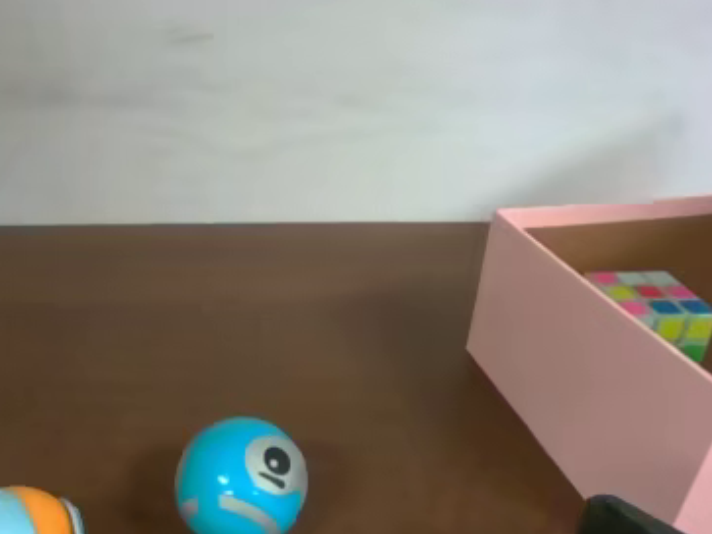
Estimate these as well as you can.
Would a robot be mistaken if it reported that the blue ball appears left of the multicoloured cube at pixel (654, 297) in the camera image?
A. yes B. no
Answer:
B.
Suppose the blue ball gets bumped leftward in the photo. Does that move it toward the centre?
A. yes B. no
Answer:
B.
To centre the multicoloured cube at pixel (654, 297) in a zoomed-in view, which direction should the image itself be dragged, left or right?
A. right B. left
Answer:
B.
Using a depth slice that isolates whichever of the multicoloured cube at pixel (654, 297) and the blue ball is nearer, would the slice exclude the blue ball?
A. yes B. no
Answer:
B.
